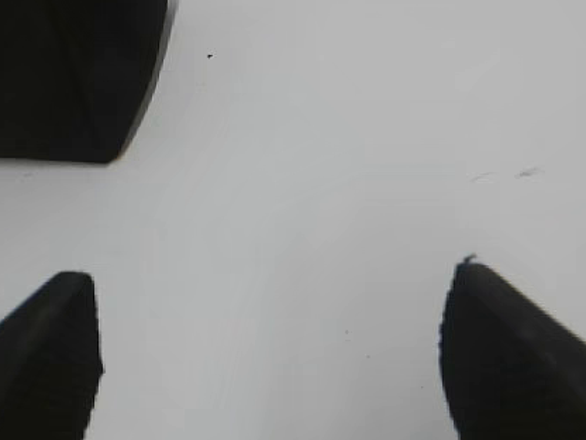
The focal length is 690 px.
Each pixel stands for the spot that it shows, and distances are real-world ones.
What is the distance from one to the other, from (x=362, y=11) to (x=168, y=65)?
14.2 centimetres

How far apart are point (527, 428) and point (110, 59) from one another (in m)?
0.350

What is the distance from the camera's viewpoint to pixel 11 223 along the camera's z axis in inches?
15.76

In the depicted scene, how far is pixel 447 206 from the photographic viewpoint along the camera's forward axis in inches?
15.62

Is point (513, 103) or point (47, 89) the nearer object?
point (47, 89)

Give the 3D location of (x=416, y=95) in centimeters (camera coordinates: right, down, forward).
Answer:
(7.9, -8.0, 44.1)

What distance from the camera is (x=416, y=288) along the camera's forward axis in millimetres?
371

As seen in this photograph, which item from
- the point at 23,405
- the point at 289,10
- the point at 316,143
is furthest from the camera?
the point at 289,10

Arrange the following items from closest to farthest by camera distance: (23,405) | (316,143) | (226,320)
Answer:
1. (23,405)
2. (226,320)
3. (316,143)

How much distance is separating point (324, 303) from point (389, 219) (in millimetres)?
64

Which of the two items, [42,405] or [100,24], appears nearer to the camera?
[42,405]

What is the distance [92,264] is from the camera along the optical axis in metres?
0.384

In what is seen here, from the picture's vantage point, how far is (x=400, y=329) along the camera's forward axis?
1.179 feet

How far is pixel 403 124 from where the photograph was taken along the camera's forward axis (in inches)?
16.88

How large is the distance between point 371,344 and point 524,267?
0.309ft

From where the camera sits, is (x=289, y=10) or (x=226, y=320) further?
(x=289, y=10)

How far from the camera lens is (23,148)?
1.350ft

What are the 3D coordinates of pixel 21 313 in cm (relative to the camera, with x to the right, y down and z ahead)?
(-3.9, 1.3, 10.0)

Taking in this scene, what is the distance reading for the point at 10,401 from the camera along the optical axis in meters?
0.086

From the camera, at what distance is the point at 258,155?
420 mm

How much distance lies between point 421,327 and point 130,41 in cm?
24.0

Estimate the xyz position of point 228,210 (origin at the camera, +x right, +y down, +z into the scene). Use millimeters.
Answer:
(-37, -5, 400)

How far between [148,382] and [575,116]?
0.295m
